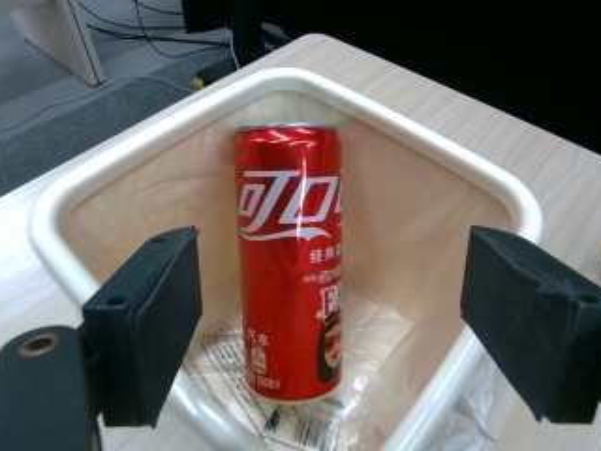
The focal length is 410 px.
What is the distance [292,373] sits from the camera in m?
0.21

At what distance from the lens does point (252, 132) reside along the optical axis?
197 mm

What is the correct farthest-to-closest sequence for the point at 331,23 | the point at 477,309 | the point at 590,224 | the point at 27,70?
the point at 27,70, the point at 331,23, the point at 590,224, the point at 477,309

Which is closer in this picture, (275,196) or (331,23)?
(275,196)

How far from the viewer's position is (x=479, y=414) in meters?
0.17

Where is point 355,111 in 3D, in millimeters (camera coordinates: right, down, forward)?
(28, -58, 208)

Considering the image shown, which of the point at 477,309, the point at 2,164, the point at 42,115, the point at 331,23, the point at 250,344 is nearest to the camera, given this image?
the point at 477,309

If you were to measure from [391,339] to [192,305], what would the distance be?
21.0 cm

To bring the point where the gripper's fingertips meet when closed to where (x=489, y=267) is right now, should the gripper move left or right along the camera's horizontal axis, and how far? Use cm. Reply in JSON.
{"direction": "right", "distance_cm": 3.1}

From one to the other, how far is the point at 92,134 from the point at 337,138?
137.8cm

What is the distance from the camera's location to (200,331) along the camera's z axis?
273mm

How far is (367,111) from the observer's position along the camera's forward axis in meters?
0.20

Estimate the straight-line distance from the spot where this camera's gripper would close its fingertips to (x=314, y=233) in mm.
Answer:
86

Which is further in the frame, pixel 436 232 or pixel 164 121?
pixel 436 232

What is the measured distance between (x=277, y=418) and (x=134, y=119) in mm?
1386

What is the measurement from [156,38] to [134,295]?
1.95 meters

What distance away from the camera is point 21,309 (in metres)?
0.29

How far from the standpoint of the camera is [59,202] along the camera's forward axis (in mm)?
151

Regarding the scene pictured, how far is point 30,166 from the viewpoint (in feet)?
4.13

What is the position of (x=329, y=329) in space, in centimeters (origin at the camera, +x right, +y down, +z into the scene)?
(1.5, 5.4, 21.3)

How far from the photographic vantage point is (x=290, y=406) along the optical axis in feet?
0.81

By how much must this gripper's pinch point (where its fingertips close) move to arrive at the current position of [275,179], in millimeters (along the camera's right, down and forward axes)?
(-22, -29, 81)

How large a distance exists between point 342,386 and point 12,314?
232 millimetres

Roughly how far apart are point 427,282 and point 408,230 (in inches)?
1.49

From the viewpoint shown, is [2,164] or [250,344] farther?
[2,164]

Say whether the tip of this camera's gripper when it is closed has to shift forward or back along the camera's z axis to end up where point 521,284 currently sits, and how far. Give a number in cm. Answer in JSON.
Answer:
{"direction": "back", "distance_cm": 3.6}

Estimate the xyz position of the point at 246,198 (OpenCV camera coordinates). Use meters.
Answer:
(-0.026, -0.013, 0.202)
